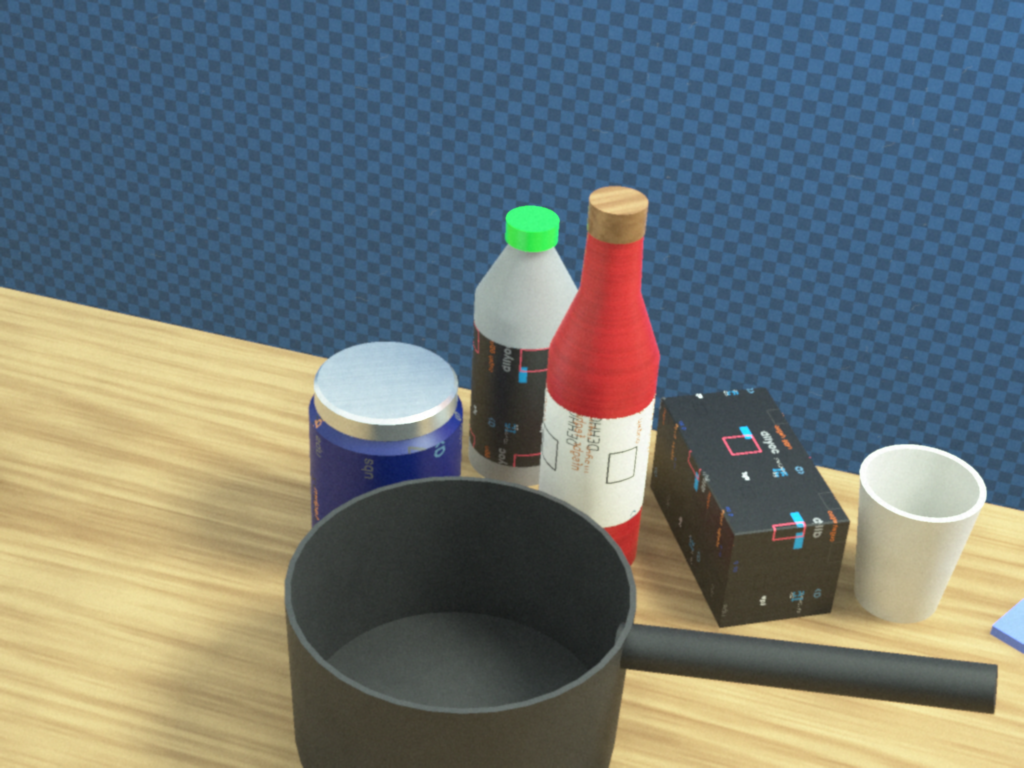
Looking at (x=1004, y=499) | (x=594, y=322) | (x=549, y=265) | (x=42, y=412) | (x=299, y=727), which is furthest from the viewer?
(x=1004, y=499)

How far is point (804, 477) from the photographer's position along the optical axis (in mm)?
924

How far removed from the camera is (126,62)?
57.30 inches

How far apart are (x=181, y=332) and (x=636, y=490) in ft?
1.245

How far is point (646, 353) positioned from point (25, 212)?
90.1 cm

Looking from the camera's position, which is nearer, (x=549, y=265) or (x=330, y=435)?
(x=330, y=435)

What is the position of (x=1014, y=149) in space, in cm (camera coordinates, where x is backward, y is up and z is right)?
(-125.5, 17.8, 38.2)

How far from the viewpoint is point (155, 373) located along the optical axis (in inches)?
43.20

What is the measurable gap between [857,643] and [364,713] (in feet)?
1.017

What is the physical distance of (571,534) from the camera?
85.6cm

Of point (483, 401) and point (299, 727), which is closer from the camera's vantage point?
point (299, 727)

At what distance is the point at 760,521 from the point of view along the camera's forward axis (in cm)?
89.0

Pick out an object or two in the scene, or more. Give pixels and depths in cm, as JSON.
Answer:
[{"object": "box", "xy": [747, 507], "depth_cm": 90.0}, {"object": "cup", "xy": [906, 544], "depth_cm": 89.0}]

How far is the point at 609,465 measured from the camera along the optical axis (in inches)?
35.44

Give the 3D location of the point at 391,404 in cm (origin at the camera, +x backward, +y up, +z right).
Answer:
(-88.5, -1.1, -6.5)

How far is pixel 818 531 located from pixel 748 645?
0.153 meters

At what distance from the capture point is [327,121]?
142.6 centimetres

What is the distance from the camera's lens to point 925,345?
4.489 feet
